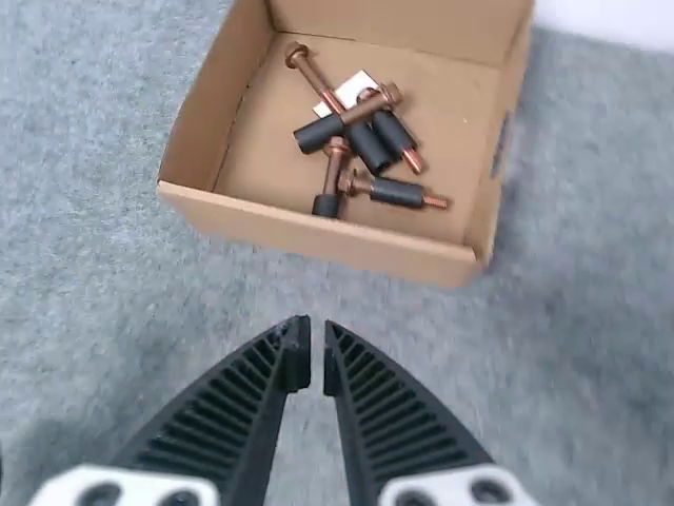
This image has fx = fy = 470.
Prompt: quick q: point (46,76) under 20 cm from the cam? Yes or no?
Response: No

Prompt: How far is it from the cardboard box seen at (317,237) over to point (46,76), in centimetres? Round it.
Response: 29 cm

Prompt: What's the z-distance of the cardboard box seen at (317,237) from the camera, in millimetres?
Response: 275 mm

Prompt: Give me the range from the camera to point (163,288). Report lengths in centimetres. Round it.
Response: 32 cm

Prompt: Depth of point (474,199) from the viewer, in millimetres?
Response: 324 mm

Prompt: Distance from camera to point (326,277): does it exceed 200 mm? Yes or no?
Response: Yes

